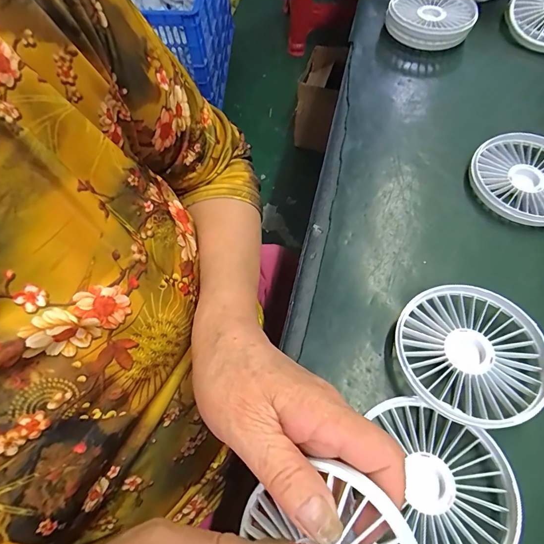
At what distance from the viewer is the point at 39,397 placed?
175mm

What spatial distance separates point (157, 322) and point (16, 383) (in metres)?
0.070

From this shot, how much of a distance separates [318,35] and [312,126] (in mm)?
442

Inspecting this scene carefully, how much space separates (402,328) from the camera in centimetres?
23.2

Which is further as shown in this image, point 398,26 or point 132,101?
point 398,26

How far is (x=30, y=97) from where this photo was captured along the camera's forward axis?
0.152 m

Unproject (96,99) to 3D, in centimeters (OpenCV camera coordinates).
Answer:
(-8.6, -8.5, 17.9)

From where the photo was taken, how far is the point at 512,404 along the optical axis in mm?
204

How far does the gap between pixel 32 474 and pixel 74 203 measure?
133 millimetres

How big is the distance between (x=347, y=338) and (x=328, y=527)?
116 millimetres

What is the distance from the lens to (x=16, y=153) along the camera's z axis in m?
0.152

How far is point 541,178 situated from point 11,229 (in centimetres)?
36.4

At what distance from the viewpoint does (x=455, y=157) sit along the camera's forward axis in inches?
12.37

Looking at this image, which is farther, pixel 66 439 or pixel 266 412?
pixel 66 439

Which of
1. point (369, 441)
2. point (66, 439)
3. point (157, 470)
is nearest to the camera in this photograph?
point (369, 441)

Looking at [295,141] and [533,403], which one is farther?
[295,141]

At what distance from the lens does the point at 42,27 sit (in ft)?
0.499

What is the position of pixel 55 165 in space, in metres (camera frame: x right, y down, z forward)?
(-0.092, -0.045, 0.155)

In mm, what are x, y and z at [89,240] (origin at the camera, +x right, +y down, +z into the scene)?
(-88, -15, 177)

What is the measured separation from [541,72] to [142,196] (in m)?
0.431

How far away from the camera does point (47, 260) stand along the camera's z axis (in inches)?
6.63

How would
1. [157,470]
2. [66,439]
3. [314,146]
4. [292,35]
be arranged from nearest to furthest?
[66,439] → [157,470] → [314,146] → [292,35]

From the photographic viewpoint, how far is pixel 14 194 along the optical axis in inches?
6.15
